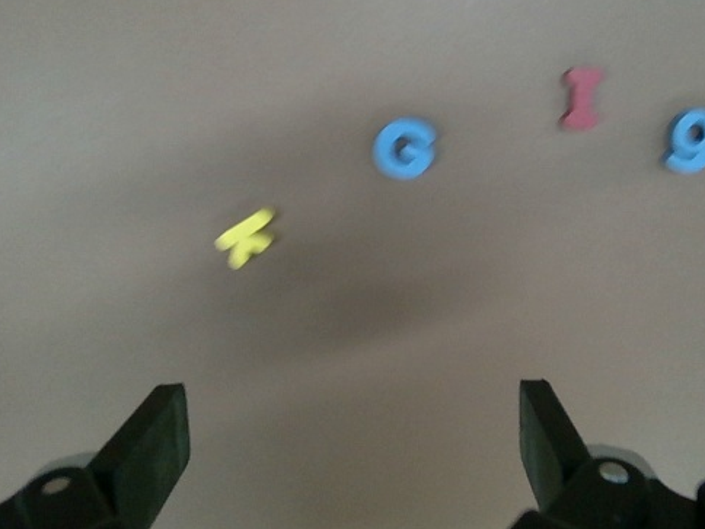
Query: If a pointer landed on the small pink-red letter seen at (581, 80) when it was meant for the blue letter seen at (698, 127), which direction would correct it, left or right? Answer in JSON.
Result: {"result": "right"}
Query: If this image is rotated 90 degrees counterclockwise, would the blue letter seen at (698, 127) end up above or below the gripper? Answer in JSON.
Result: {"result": "above"}
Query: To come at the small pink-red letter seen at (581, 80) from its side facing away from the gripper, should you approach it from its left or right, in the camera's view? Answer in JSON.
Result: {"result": "right"}
